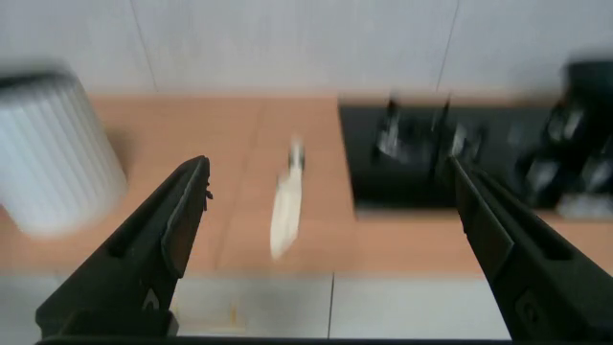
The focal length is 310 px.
[INFO] viewer distance to pixel (357,45): 0.81 m
[INFO] viewer distance to pixel (278,175): 0.53 m
[INFO] the holder at (53,152) distance to camera: 0.40 m
[INFO] real distance pixel (278,175) to the knife at (285,199): 0.07 m
[INFO] the knife at (285,199) z-depth: 0.47 m
